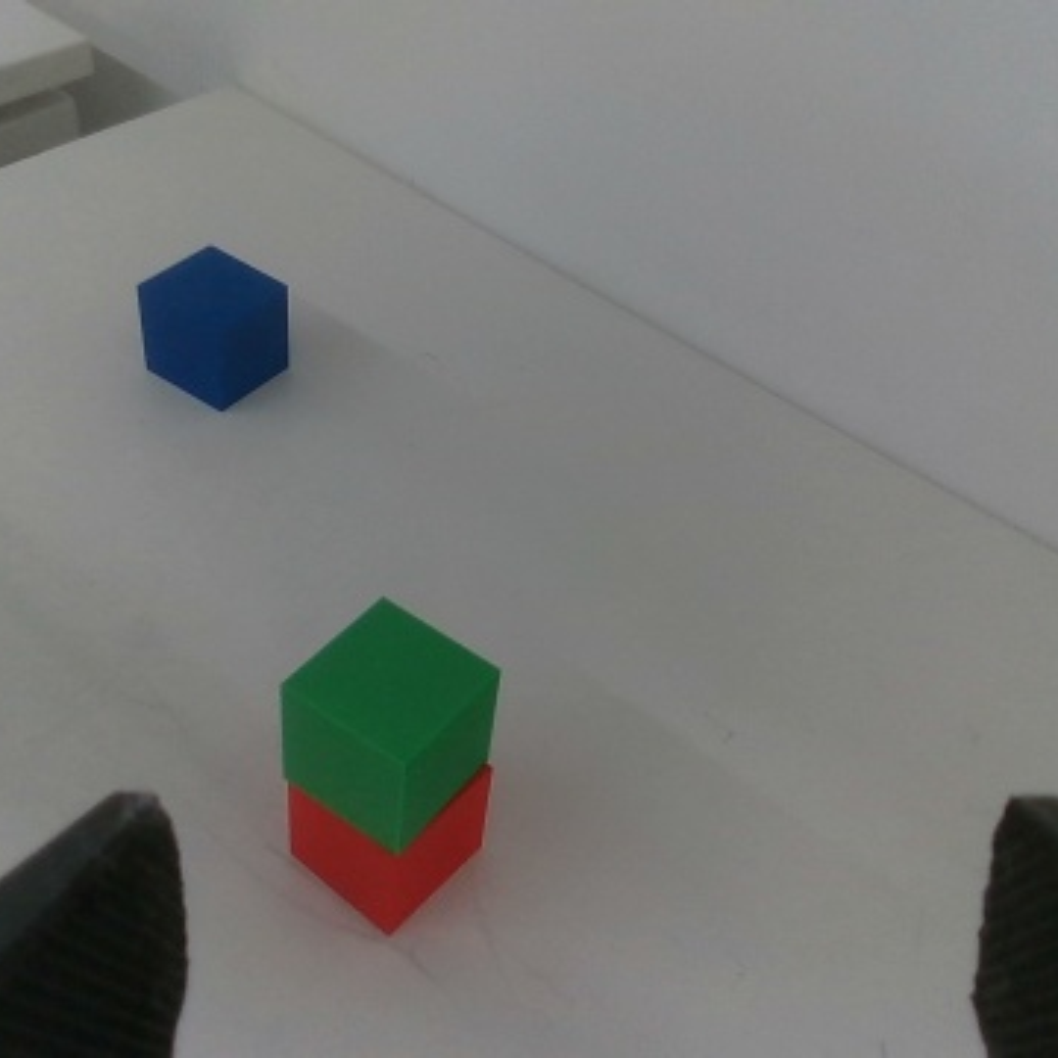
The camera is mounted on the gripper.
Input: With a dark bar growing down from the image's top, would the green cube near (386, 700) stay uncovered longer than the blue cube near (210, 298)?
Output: Yes.
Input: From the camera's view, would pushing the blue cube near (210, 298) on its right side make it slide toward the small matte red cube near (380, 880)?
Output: No.
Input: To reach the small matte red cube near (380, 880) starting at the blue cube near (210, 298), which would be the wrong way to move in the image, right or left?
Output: Left.
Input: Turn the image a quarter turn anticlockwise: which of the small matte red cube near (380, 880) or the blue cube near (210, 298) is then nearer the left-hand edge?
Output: The blue cube.
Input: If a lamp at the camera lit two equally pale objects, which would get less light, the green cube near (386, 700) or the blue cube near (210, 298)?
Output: The blue cube.
